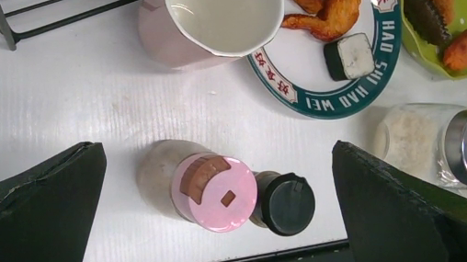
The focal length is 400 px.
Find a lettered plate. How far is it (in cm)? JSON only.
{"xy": [289, 63], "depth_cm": 38.8}
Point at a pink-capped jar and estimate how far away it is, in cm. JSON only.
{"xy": [197, 183], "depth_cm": 24.1}
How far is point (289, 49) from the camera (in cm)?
38.9
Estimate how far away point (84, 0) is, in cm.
32.2
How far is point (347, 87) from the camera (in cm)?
41.0
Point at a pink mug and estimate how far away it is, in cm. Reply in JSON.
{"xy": [210, 10], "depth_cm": 32.2}
